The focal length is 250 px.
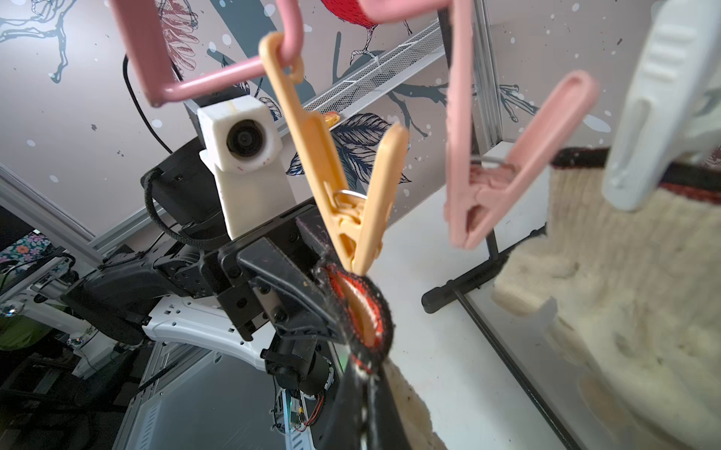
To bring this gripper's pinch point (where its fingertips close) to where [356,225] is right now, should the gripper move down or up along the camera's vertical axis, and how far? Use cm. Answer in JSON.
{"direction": "up", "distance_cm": 4.9}

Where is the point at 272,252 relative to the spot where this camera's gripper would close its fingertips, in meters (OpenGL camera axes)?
(-0.054, 0.034, -0.056)

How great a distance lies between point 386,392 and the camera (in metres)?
0.076

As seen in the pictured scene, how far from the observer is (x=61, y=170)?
480 mm

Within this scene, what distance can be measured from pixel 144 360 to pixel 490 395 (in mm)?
1059

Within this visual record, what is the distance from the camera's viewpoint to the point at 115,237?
52.5cm

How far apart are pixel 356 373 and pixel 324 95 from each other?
1.948 ft

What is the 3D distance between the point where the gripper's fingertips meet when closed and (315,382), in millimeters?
422

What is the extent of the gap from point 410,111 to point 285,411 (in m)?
0.727

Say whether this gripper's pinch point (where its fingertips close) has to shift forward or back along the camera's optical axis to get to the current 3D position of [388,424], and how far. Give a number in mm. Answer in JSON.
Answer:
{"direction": "back", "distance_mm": 31}

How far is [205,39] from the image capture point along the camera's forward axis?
0.496m

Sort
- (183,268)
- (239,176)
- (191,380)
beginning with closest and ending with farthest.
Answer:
(239,176) → (183,268) → (191,380)

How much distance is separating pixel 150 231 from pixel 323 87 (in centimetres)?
49.6

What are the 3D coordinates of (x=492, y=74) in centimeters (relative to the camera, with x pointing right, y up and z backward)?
(37.6, 40.0, -73.0)

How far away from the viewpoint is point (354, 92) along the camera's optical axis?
22.91 inches

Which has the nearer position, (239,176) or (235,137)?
(235,137)

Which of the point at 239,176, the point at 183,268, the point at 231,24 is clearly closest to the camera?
the point at 239,176

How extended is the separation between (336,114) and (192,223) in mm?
384

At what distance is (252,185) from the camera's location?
16.2 cm

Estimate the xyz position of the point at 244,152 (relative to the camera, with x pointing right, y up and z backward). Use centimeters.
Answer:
(-6.5, 3.6, -13.9)

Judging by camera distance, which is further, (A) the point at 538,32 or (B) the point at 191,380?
(B) the point at 191,380

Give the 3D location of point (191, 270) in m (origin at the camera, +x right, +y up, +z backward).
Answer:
(-0.177, -0.047, -0.263)

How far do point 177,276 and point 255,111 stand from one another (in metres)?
0.234

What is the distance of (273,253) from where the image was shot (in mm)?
151

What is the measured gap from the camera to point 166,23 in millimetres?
468

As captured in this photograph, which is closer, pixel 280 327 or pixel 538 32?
pixel 280 327

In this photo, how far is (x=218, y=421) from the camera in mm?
534
